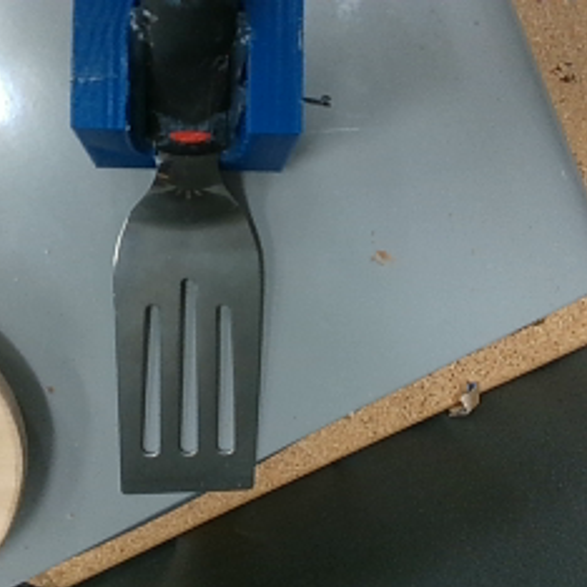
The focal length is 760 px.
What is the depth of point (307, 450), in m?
0.499
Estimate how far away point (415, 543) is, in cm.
40.7
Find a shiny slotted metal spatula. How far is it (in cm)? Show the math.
Pixel: (189, 259)
Opposite edges: (119, 247), (257, 247)
Apparent size = 257 - 119 = 138 px
Physical size ~ 3.9 cm
Depth = focal length * physical size / apparent size = 760 * 3.9 / 138 = 21.5 cm
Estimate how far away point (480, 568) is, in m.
0.373
